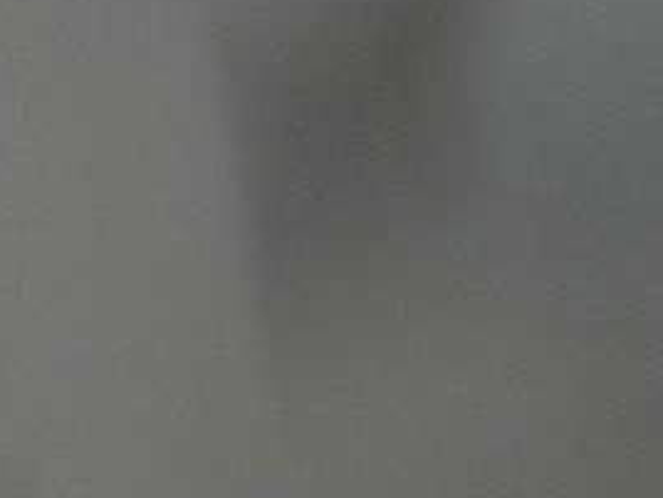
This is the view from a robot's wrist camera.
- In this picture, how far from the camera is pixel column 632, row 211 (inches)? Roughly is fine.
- About 11 in.
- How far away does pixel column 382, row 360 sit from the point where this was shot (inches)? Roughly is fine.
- About 10 in.
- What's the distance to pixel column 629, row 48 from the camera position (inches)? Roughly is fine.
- About 11 in.
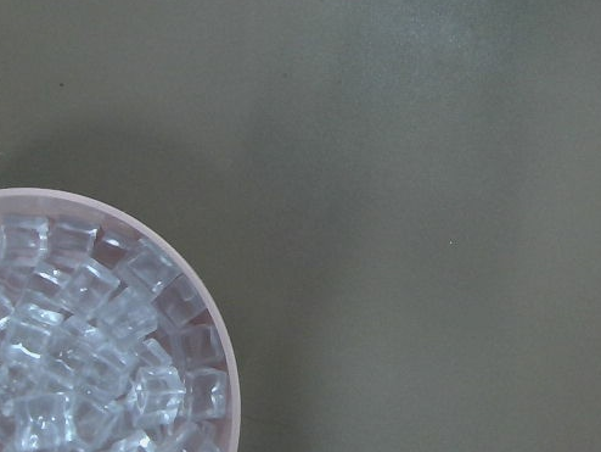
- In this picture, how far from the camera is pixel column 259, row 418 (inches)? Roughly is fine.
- About 14 in.
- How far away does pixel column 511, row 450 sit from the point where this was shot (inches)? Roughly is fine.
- About 13 in.
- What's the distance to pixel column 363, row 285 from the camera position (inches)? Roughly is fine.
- About 14 in.
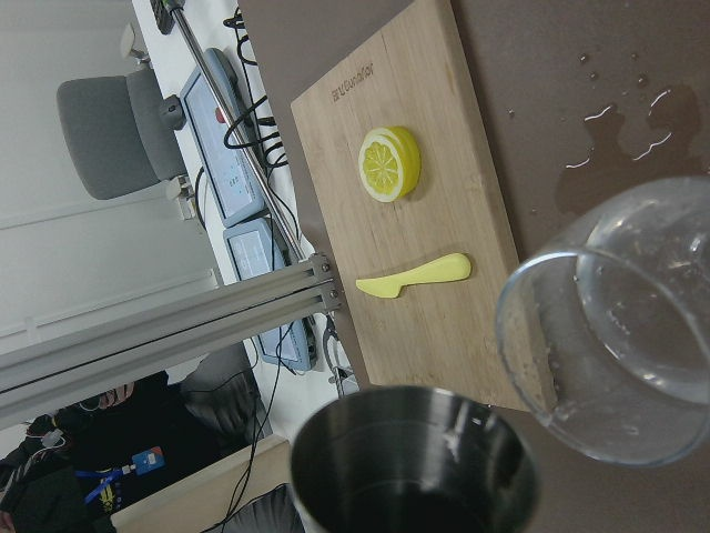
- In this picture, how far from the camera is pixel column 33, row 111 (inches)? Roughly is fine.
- About 87 in.
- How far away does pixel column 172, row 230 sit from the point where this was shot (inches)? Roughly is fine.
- About 96 in.
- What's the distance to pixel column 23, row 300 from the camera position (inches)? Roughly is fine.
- About 83 in.
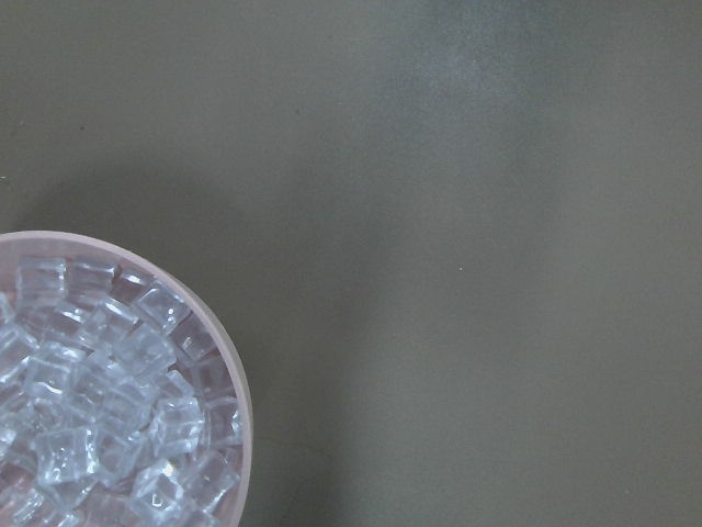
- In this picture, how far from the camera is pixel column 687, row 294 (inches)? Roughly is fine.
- About 13 in.
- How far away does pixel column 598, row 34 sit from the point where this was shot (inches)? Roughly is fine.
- About 13 in.
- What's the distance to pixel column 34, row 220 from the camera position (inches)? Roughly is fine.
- About 13 in.
